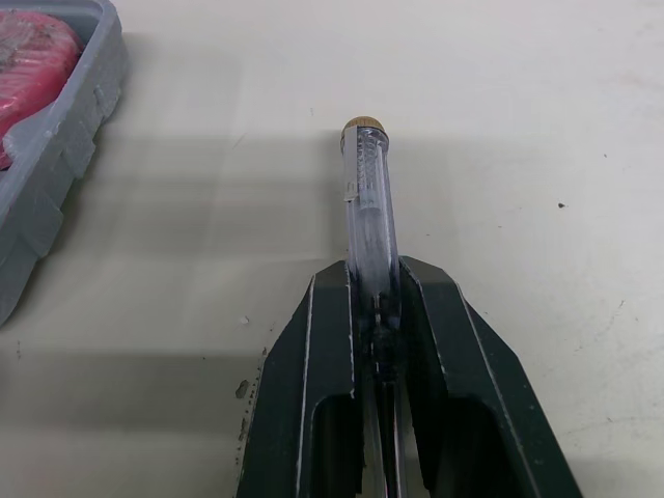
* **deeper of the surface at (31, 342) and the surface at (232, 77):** the surface at (232, 77)
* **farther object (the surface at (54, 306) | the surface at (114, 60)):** the surface at (114, 60)
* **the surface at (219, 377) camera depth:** 89 mm
